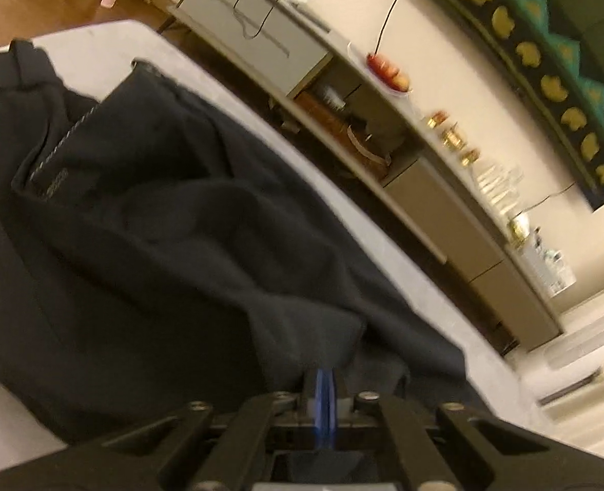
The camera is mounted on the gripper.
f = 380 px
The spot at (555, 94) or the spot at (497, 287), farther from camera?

The spot at (497, 287).

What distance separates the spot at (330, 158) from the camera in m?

1.63 meters.

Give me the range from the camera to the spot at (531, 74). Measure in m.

1.29 meters.

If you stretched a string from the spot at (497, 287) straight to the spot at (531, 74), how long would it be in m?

0.98 meters.

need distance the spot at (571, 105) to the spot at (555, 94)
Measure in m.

0.09 meters.

